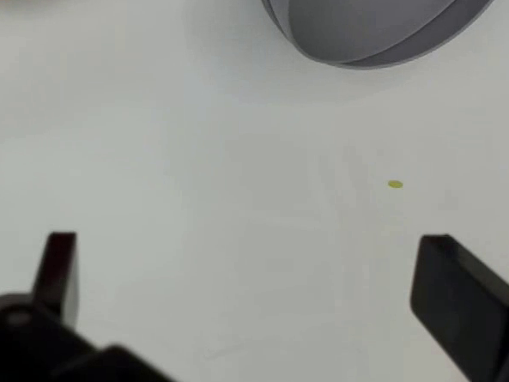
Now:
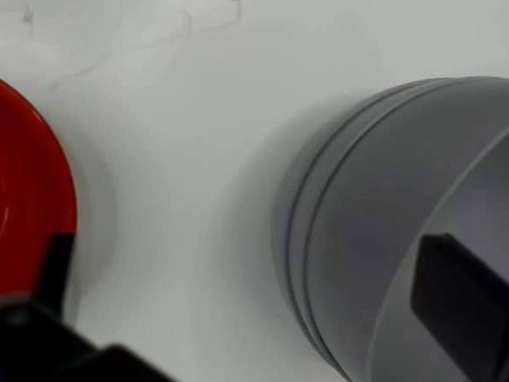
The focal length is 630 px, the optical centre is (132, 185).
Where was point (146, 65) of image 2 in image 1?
out of view
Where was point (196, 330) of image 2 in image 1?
[188, 1]
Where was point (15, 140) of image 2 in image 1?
out of view
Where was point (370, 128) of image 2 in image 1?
out of view
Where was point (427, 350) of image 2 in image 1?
[356, 27]
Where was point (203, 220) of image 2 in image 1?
out of view
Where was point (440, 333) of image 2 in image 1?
on the gripper
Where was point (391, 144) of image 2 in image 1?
out of view
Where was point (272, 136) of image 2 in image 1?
out of view
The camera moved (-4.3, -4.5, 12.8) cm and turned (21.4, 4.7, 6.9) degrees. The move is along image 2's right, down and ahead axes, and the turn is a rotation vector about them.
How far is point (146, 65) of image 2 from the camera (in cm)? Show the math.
In image 1: out of view, so can't triangulate
Depth by eye ≈ 37.2 cm
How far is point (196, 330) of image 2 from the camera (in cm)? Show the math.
In image 1: (188, 1)
Lens distortion: small
With the camera's turn undone = (188, 1) rotated by (-21.4, -4.7, -6.9) degrees = (127, 239)
Shift in y = 239 - 330 = -91 px
Pixels from centre = 239 - 185 = 54 px
Depth = (focal length × move down - pixels from centre × move ahead) / shift = (630 × (-4.5) - 54 × 12.8) / (-91) = (-2835 - 691.2) / (-91) = -3526.2 / (-91) = 38.7 cm
